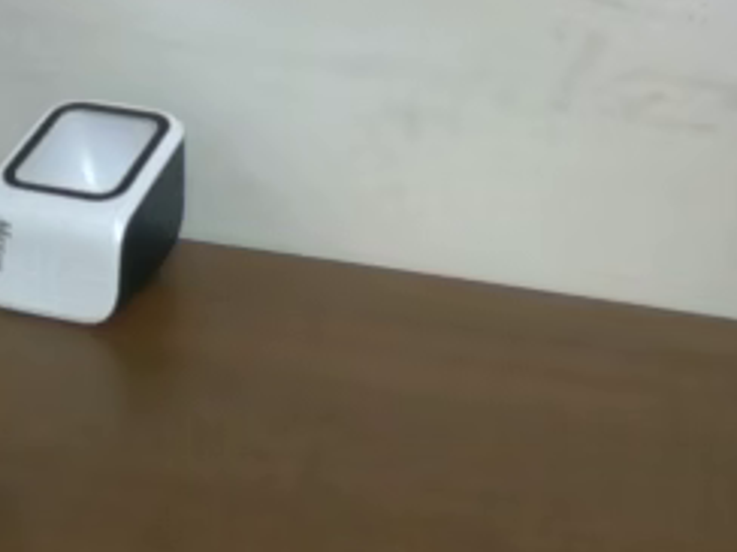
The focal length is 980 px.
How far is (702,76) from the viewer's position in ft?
1.875

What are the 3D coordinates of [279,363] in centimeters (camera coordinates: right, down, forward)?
(-4.7, 4.7, 51.4)

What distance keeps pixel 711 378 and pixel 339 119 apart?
0.268 m

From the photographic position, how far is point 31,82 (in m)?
0.640

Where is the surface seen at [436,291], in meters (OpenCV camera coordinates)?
(0.042, 0.010, 0.618)

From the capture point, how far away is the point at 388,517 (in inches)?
15.82

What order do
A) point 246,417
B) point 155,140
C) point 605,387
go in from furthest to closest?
point 155,140 > point 605,387 > point 246,417

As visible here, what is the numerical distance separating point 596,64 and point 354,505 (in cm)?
30.7

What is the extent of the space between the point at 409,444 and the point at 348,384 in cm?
5.9

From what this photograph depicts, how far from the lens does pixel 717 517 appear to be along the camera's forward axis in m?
0.425

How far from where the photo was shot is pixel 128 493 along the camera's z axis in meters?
0.400

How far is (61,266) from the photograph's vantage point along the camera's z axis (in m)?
0.522

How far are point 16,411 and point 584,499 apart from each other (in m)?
0.264

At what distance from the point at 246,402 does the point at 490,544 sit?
145 mm

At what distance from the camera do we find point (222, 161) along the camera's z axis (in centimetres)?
63.9

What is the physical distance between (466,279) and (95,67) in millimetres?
271

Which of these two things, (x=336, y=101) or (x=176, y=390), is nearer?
(x=176, y=390)

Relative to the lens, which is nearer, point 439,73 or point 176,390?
point 176,390

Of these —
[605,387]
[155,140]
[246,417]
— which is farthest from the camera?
[155,140]

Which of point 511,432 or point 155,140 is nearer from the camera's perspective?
point 511,432

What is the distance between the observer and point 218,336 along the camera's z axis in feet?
1.761

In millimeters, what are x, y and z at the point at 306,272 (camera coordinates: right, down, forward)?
(-39, -1, 625)

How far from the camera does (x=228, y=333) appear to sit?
1.775 ft
